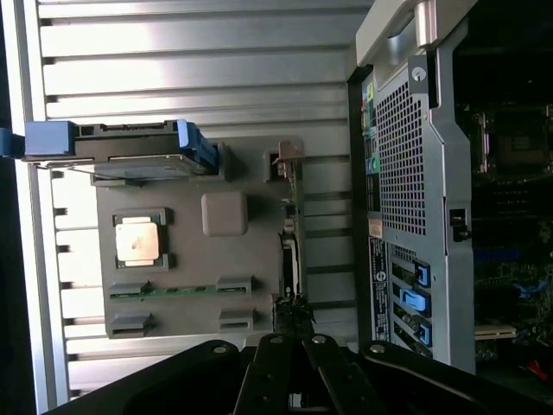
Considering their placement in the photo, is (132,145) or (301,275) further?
(301,275)

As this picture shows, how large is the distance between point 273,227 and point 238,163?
3.02 inches

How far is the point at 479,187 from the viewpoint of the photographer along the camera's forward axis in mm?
352

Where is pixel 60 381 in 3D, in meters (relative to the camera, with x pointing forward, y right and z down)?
(0.370, -0.237, 0.187)

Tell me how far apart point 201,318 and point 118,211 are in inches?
5.58

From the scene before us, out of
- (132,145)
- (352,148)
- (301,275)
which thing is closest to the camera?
(132,145)

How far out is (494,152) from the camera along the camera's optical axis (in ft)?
1.15

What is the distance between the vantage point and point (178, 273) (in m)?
0.36

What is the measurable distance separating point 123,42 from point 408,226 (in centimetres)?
33.9

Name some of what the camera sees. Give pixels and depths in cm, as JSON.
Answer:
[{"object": "edge-on gpu", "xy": [292, 252], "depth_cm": 28.7}]

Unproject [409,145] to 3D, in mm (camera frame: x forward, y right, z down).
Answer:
(248, 98, -48)

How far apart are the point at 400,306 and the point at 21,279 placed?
1.321 ft

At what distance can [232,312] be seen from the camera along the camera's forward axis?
356 mm

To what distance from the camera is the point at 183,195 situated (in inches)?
14.06

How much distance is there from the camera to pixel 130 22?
357mm

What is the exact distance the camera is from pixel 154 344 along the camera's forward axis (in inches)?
14.53

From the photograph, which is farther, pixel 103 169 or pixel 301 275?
pixel 301 275

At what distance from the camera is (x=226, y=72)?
1.183 feet
